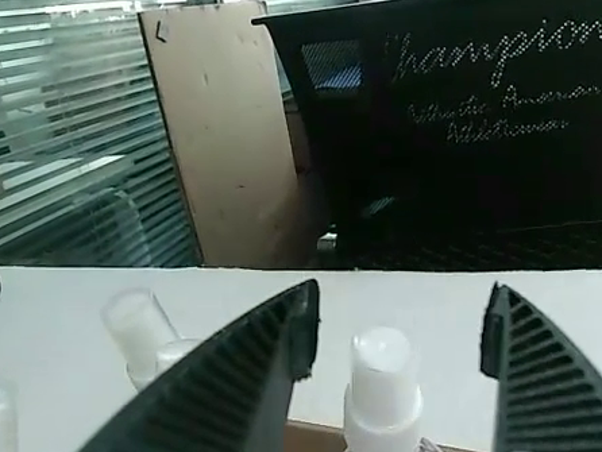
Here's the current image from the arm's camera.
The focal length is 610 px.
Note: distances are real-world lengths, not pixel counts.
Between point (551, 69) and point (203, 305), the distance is 41.2 cm.
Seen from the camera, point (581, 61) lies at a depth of 58.3 cm.
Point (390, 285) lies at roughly 50.8 cm from the camera.
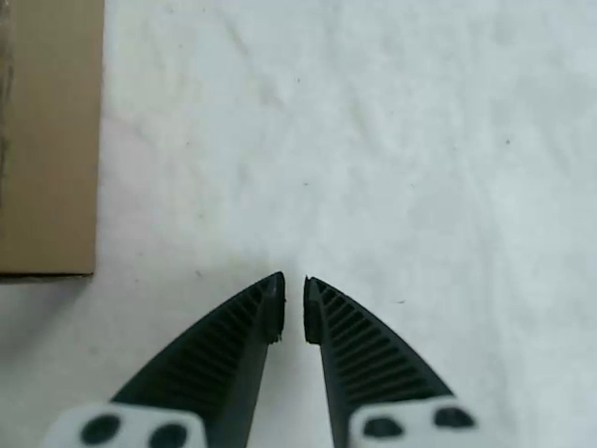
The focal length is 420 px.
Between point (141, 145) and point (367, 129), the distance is 10.0 cm.
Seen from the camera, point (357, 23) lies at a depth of 19.5 cm.
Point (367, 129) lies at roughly 19.1 cm from the camera.
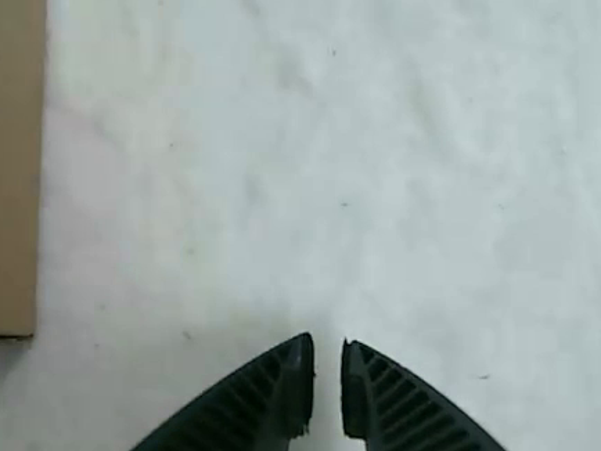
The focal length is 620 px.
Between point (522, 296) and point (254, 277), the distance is 8.0 cm.
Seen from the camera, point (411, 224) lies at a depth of 18.6 cm.
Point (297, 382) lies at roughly 12.4 cm from the camera.
